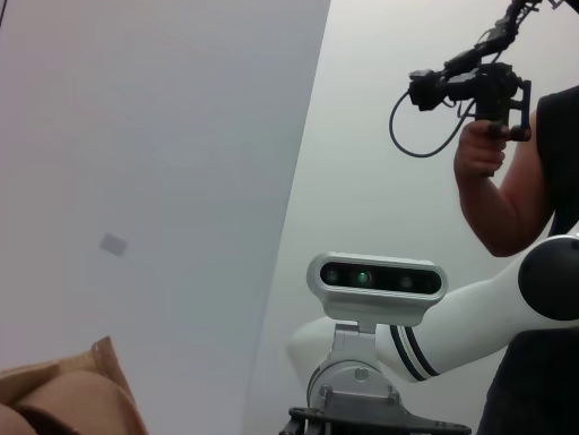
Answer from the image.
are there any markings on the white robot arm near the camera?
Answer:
yes, it has dark stripes running around it.
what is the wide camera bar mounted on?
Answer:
it's mounted on the end of the white robot arm.
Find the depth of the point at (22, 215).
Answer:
83.0 centimeters
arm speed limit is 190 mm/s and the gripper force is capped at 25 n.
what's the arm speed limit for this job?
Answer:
190 mm/s
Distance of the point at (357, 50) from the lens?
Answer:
173.4 centimeters
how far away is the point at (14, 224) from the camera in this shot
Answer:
82.8 centimeters
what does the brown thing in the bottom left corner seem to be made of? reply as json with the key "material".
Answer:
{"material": "cardboard or brown paper"}
